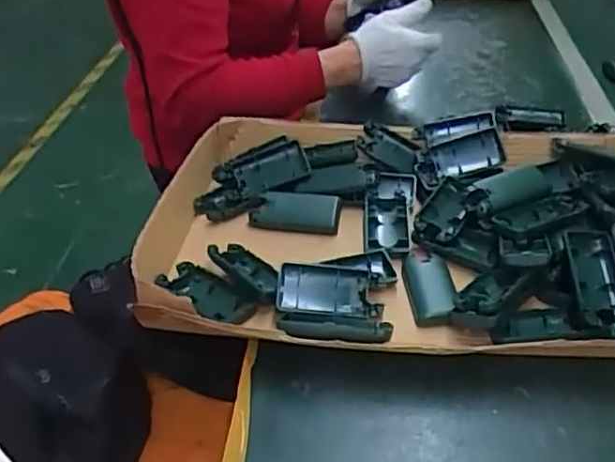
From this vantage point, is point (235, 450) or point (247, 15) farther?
point (247, 15)

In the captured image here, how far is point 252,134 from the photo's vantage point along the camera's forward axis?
2.498 feet

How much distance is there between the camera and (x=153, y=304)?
1.694ft

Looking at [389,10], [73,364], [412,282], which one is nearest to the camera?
[412,282]

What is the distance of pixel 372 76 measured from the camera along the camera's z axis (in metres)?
0.874

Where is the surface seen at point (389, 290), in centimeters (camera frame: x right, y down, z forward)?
(7.6, 5.5, 58.2)

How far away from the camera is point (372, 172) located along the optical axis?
2.256 ft

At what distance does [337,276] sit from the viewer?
566 millimetres

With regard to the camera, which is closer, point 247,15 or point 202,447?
point 202,447

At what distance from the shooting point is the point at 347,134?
0.739m

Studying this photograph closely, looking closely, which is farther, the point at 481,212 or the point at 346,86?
the point at 346,86

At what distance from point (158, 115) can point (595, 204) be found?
1.776 feet

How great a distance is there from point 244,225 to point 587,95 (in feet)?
1.914

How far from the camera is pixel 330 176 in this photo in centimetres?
70.5

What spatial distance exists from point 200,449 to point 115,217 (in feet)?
4.416

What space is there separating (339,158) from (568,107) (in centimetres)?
36.2

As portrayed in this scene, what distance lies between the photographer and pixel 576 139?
28.00 inches

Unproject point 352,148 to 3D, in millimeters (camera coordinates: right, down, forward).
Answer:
(51, -91, 727)

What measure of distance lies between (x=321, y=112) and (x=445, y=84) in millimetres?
205

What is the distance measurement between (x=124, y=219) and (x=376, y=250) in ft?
4.553

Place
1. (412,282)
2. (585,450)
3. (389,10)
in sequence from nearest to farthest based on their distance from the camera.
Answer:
1. (585,450)
2. (412,282)
3. (389,10)

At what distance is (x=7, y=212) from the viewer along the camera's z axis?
203.2 cm

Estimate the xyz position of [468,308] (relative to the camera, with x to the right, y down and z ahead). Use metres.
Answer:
(0.134, 0.064, 0.521)
